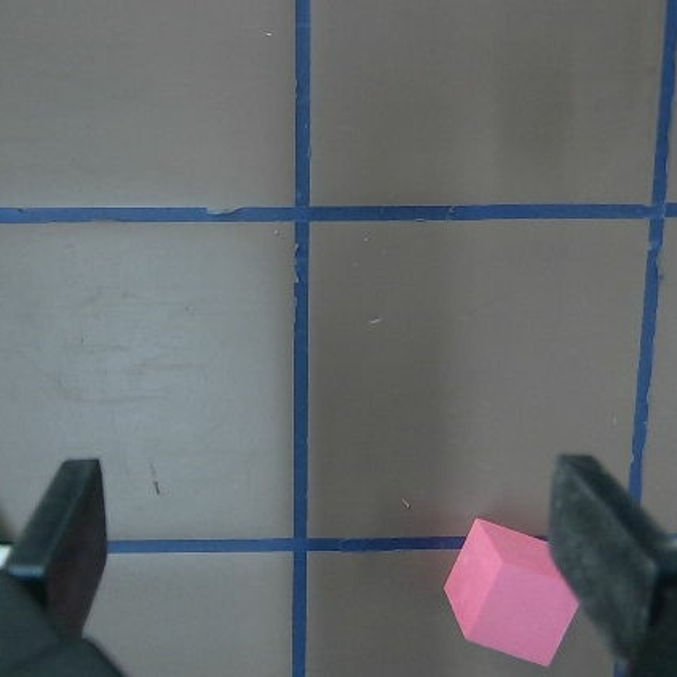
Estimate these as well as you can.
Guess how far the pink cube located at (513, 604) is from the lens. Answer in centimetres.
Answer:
47.1 centimetres.
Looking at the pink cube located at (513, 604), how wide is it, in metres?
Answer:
0.082 metres.
